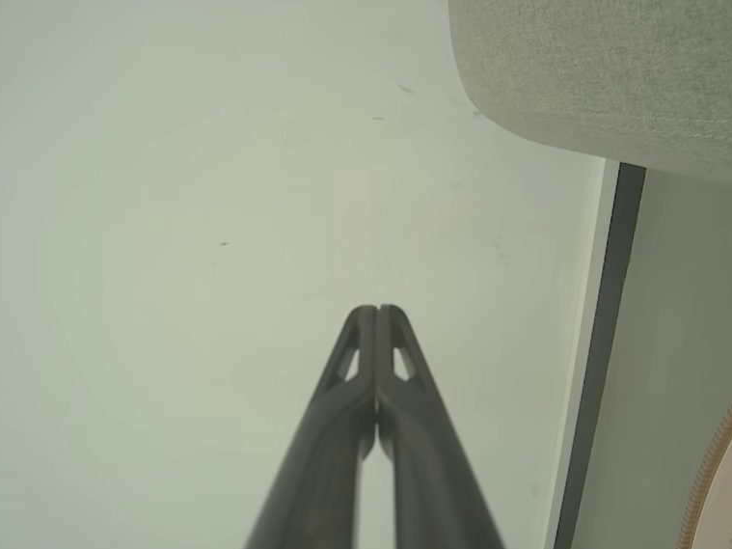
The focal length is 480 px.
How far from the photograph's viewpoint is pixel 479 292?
0.68 metres

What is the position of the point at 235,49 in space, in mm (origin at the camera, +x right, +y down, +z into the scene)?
(-144, -250, 546)

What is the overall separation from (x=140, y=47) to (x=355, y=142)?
254mm

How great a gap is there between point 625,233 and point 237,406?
0.64 metres

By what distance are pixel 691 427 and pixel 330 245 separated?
0.55m

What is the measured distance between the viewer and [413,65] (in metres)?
0.56

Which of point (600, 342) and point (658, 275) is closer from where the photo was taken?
point (658, 275)

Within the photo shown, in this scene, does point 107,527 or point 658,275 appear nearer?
point 658,275

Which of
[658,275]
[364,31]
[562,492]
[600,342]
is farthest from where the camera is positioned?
[562,492]

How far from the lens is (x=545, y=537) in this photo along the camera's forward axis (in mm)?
908

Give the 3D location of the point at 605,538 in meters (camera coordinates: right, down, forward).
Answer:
(0.439, 0.485, 0.796)

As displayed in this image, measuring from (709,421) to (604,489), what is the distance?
0.32 metres

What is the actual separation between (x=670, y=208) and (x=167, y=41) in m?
0.64

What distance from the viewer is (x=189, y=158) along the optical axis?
588 millimetres

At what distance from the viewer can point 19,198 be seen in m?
0.59

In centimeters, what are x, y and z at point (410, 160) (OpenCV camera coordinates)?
(5.7, -14.4, 60.5)

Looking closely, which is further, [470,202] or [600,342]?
[600,342]

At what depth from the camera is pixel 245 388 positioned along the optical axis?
71.8 centimetres

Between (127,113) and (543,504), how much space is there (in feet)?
3.10

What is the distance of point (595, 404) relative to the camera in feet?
2.56

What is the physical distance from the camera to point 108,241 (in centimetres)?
61.9

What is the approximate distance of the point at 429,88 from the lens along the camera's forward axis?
57.4cm

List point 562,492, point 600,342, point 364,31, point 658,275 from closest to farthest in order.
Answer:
point 364,31
point 658,275
point 600,342
point 562,492
